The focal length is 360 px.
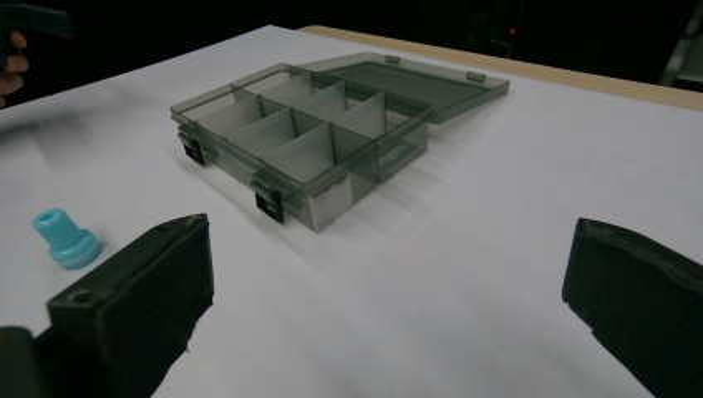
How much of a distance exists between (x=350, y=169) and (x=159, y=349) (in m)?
0.17

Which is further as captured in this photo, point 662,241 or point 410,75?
point 410,75

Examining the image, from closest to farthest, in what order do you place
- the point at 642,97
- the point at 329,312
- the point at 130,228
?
the point at 329,312 → the point at 130,228 → the point at 642,97

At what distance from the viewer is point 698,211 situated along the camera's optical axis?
219 mm

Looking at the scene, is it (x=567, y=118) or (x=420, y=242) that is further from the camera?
(x=567, y=118)

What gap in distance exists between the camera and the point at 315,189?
21.6 cm

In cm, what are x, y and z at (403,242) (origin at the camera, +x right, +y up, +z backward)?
(3.4, -2.7, -22.6)

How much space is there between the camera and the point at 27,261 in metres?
0.25

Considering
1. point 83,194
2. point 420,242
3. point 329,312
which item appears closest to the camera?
point 329,312

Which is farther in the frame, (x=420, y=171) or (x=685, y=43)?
(x=685, y=43)

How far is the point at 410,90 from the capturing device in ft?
1.27

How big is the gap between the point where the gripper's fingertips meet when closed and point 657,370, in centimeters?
7.0

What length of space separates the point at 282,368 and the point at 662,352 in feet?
0.49

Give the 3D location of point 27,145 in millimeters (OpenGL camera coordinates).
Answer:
(-355, 61, -393)

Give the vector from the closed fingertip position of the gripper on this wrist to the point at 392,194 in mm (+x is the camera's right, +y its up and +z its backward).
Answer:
(22, 12, -151)

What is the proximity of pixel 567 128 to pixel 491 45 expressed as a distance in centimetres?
148.2

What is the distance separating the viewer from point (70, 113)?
45.3cm

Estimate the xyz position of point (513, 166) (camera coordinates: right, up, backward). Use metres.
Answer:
(0.124, 0.025, -0.272)

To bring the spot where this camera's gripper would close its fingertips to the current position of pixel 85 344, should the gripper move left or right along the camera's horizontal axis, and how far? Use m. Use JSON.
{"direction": "left", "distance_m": 0.049}

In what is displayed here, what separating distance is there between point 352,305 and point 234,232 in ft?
0.34

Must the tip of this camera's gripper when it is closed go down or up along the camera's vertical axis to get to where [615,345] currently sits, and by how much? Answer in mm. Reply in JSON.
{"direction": "down", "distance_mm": 21}

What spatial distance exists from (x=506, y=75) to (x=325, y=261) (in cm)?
31.7

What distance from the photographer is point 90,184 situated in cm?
31.8

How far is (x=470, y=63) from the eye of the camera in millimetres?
475

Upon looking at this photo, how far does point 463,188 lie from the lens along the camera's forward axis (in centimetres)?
26.0

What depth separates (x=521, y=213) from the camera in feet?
0.77

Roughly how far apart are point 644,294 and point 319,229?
7.43 inches
